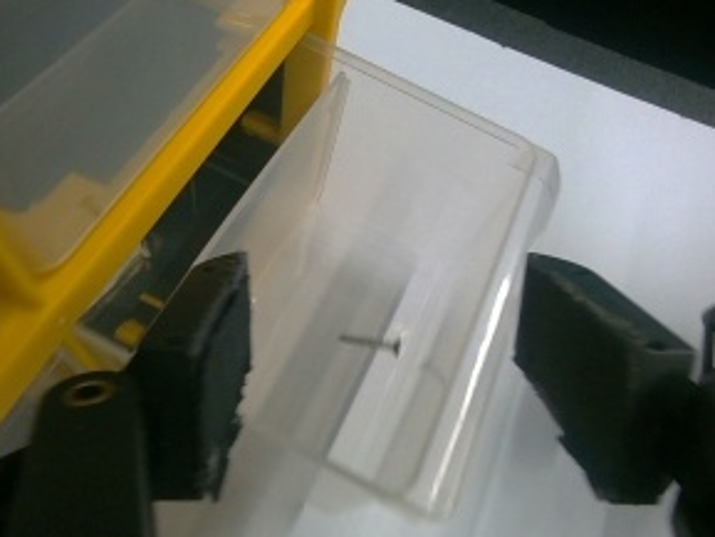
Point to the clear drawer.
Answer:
[397, 298]

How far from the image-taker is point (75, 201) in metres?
0.102

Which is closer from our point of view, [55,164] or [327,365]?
[55,164]

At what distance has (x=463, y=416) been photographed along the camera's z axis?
0.123 meters

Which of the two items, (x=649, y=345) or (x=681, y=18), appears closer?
(x=649, y=345)

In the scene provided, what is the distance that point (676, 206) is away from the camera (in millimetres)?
317

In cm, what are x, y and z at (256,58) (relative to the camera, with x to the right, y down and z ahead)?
(-2.9, -6.0, 14.9)

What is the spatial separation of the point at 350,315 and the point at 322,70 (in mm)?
111

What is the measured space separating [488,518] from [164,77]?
199 millimetres

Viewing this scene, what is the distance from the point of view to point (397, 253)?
26.1 cm

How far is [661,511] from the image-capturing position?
23.1cm

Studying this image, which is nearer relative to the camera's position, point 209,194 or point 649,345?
point 649,345

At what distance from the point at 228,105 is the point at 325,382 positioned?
13.2cm

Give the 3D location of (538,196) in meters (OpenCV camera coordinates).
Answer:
(0.054, -0.022, 0.163)

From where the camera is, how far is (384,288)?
0.840 feet

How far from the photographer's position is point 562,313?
8.7 cm

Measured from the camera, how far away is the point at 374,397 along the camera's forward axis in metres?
0.233

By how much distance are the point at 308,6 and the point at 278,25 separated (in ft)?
0.051
